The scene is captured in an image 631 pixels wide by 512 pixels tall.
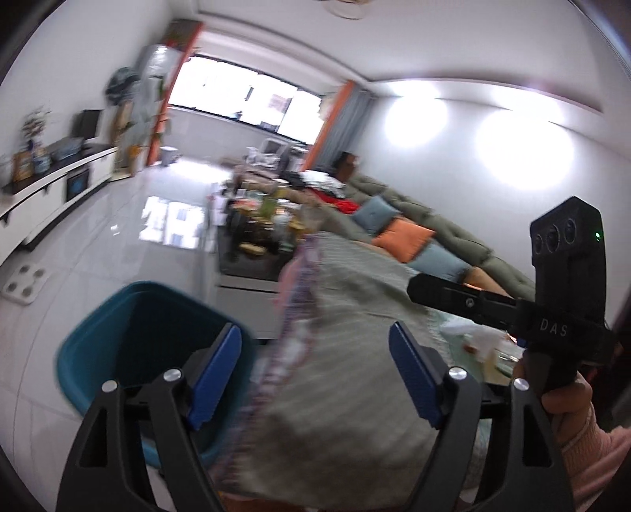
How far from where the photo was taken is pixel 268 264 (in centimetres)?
101.5

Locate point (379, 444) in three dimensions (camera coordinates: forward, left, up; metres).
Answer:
(0.143, -0.048, -0.140)

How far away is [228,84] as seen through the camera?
3.375 m

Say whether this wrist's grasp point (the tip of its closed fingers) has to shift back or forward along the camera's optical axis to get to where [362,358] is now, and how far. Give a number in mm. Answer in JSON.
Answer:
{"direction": "forward", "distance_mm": 88}

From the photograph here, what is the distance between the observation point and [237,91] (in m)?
3.523

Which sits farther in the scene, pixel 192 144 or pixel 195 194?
pixel 192 144

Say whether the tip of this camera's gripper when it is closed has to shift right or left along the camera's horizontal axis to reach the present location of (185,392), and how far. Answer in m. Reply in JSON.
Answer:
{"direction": "left", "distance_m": 0.043}

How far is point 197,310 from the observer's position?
25.0 centimetres

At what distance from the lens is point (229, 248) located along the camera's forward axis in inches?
39.74

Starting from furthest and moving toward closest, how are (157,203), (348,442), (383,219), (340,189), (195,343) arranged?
1. (340,189)
2. (383,219)
3. (157,203)
4. (195,343)
5. (348,442)

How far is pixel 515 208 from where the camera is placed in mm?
1576

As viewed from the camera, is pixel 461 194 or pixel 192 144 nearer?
pixel 461 194

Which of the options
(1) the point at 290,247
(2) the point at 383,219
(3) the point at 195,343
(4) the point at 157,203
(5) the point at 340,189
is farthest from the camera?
(5) the point at 340,189

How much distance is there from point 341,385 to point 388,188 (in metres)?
2.855

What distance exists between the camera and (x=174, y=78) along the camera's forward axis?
2.062m

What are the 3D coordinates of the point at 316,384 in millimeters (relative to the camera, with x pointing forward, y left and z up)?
(174, 1, -97)

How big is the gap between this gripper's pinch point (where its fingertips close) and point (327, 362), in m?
0.086

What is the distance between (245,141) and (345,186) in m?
2.262

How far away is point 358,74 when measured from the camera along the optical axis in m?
2.817

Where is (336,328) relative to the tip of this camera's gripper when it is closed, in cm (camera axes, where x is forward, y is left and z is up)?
(11.1, -2.0, -3.3)

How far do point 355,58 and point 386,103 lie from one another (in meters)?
1.011

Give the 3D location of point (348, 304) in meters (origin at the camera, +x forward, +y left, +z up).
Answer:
(0.289, -0.038, -0.051)

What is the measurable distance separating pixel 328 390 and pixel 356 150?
3.967 metres

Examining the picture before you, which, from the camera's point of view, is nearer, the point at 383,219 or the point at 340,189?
the point at 383,219

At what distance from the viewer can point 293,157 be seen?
4193mm

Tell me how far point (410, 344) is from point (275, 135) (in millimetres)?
4829

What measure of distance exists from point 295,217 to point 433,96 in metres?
2.851
